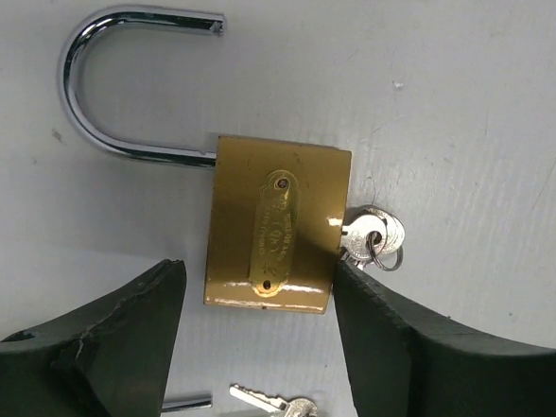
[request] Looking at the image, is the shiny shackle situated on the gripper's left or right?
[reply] Left
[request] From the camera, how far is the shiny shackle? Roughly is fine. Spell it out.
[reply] Thirteen centimetres
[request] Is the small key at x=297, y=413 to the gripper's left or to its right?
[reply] Right
